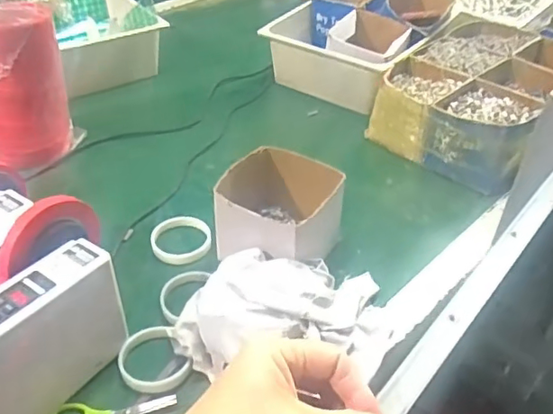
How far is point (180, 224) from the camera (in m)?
0.807
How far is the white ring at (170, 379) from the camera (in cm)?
64.4
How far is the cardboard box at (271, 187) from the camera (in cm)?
76.2
